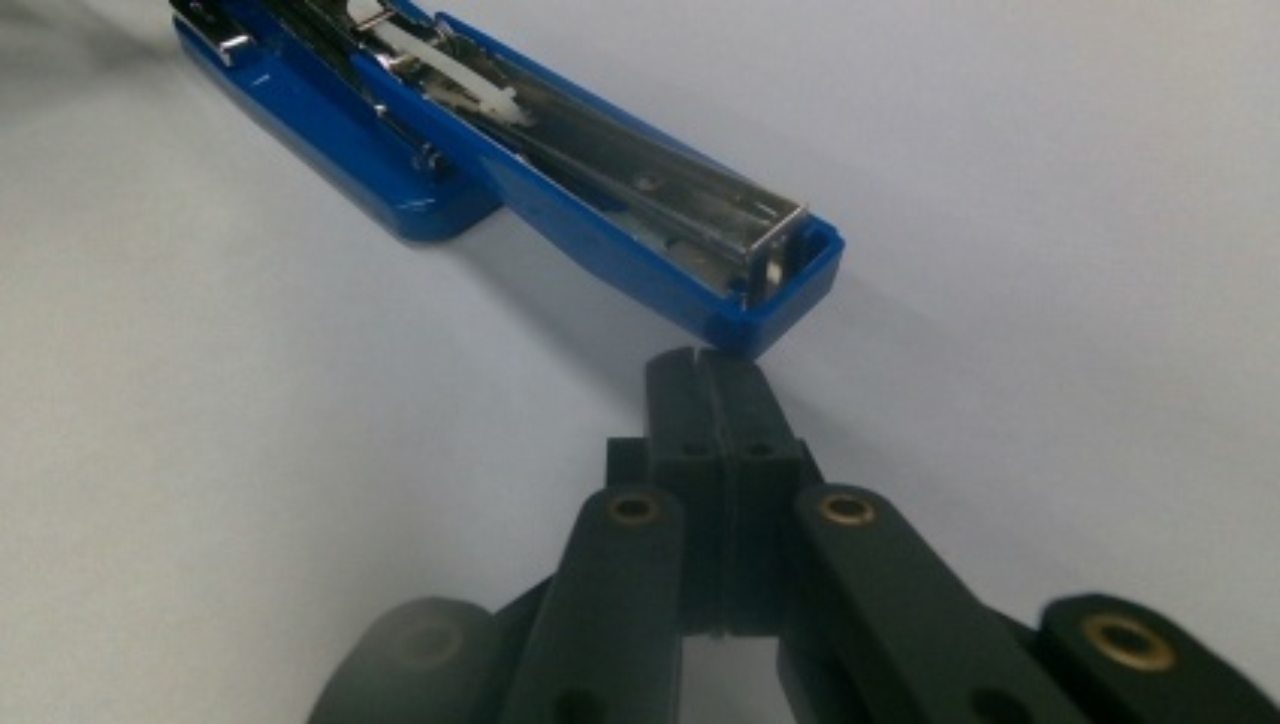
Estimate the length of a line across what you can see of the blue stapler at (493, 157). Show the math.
Actual size: about 4.3 cm
Edges: (453, 233), (542, 68)
Size in pixels = sqrt((542 - 453)^2 + (233 - 68)^2) = 187 px
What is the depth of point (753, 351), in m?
0.093
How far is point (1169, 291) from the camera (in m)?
0.143
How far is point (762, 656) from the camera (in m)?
0.105
